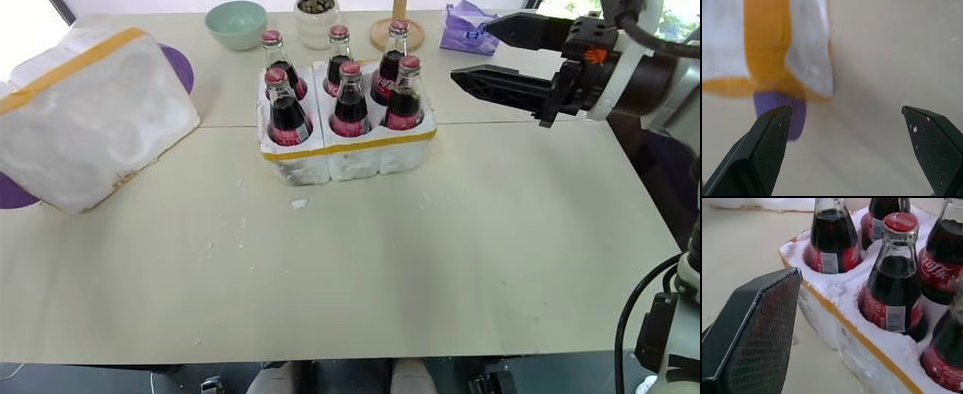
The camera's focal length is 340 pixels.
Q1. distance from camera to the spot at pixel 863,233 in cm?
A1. roughly 38.3 centimeters

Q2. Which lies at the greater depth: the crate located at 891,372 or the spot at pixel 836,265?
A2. the spot at pixel 836,265

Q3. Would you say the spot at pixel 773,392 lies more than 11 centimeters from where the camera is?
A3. no

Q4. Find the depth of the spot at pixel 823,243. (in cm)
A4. roughly 32.3 centimeters

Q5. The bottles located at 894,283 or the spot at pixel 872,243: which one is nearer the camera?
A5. the bottles located at 894,283

